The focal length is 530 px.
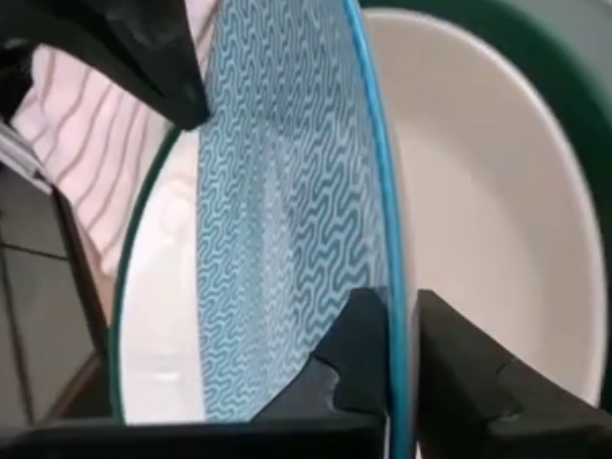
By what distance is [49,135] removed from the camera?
46.1 cm

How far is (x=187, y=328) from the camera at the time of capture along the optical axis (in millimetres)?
268

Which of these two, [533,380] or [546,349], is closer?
[533,380]

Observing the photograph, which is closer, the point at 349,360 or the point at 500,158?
the point at 349,360

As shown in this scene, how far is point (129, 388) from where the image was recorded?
0.879ft

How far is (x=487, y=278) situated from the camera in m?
0.18

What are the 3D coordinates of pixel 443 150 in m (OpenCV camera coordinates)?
(0.053, -0.031, 0.200)

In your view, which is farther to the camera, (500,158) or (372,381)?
(500,158)

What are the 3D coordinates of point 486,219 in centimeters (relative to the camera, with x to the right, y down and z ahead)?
(6.5, -0.4, 18.4)

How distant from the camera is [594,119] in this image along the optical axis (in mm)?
138

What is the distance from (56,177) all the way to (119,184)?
0.327ft

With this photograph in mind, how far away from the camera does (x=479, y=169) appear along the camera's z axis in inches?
7.30

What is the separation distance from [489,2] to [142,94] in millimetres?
143

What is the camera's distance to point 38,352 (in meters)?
2.07

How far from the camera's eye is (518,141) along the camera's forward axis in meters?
0.16

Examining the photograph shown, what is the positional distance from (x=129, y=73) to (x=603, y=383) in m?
0.20

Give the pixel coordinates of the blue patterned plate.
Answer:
(288, 211)

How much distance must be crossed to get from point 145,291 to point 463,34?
198mm
